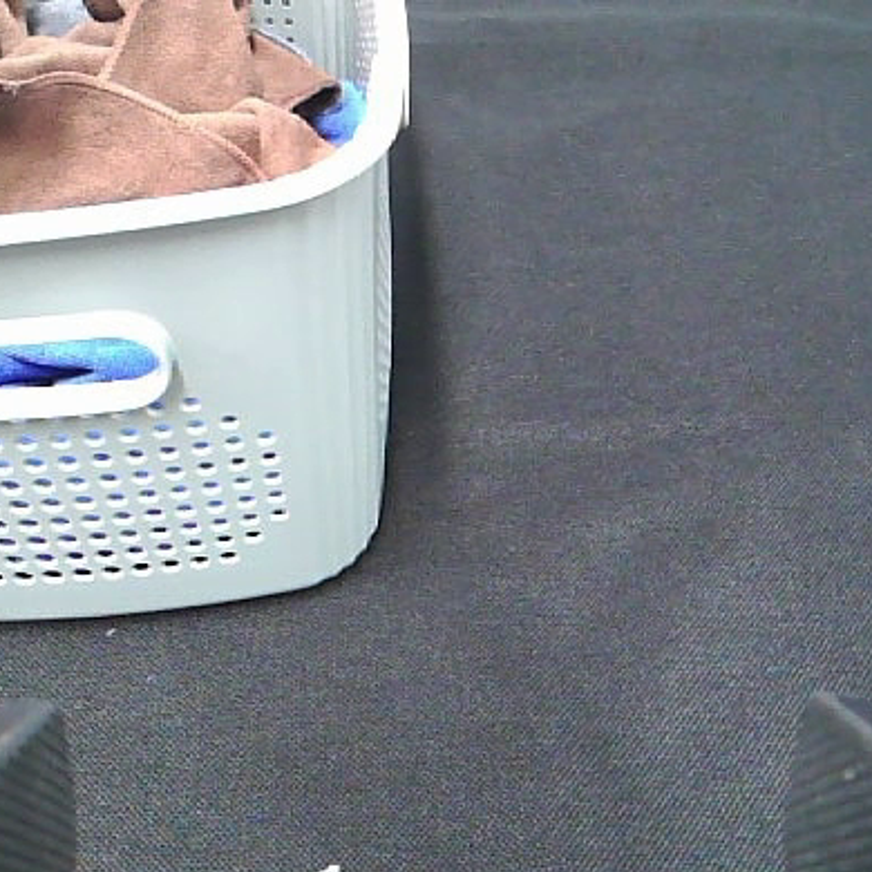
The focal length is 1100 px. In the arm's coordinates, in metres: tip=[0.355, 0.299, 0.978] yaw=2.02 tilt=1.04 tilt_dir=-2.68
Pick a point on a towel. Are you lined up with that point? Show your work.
Towel: pixel (57, 115)
Going straight down, the gripper lands: below the picture
Offset right in the picture: about -0.149 m
Offset up in the picture: about 0.348 m
Picture right, in the arm's axes = (cos(yaw), sin(yaw)) = (cos(2.02), sin(2.02)) = (-0.434, 0.901)
Picture up, in the arm's axes = (-sin(yaw), cos(yaw)) = (-0.901, -0.434)
Move = offset right * picture right + offset up * picture up = -0.149 * (-0.434, 0.901) + 0.348 * (-0.901, -0.434) = (-0.249, -0.285) m
New position = tip + move = (0.355, 0.299) + (-0.249, -0.285) = (0.106, 0.014) m
Distance to move = sqrt((-0.249)^2 + (-0.285)^2) = 0.378 m
Lined up (within 0.02 m)? 0.378 >= 0.02, so no
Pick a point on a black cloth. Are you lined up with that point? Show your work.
Black cloth: pixel (725, 448)
Going straight down, the gripper lands: below the picture
Offset right in the picture: about 0.129 m
Offset up in the picture: about 0.264 m
Picture right, in the arm's axes = (cos(yaw), sin(yaw)) = (cos(2.02), sin(2.02)) = (-0.434, 0.901)
Picture up, in the arm's axes = (-sin(yaw), cos(yaw)) = (-0.901, -0.434)
Move = offset right * picture right + offset up * picture up = 0.129 * (-0.434, 0.901) + 0.264 * (-0.901, -0.434) = (-0.294, 0.002) m
New position = tip + move = (0.355, 0.299) + (-0.294, 0.002) = (0.061, 0.301) m
Distance to move = sqrt((-0.294)^2 + 0.002^2) = 0.294 m
Lined up (within 0.02 m)? 0.294 >= 0.02, so no
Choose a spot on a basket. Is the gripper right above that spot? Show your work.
Basket: pixel (168, 235)
Going straight down, the gripper lands: below the picture
Offset right in the picture: about -0.066 m
Offset up in the picture: about 0.175 m
Picture right, in the arm's axes = (cos(yaw), sin(yaw)) = (cos(2.02), sin(2.02)) = (-0.434, 0.901)
Picture up, in the arm's axes = (-sin(yaw), cos(yaw)) = (-0.901, -0.434)
Move = offset right * picture right + offset up * picture up = -0.066 * (-0.434, 0.901) + 0.175 * (-0.901, -0.434) = (-0.129, -0.135) m
New position = tip + move = (0.355, 0.299) + (-0.129, -0.135) = (0.226, 0.164) m
Distance to move = sqrt((-0.129)^2 + (-0.135)^2) = 0.187 m
Lined up (within 0.02 m)? 0.187 >= 0.02, so no
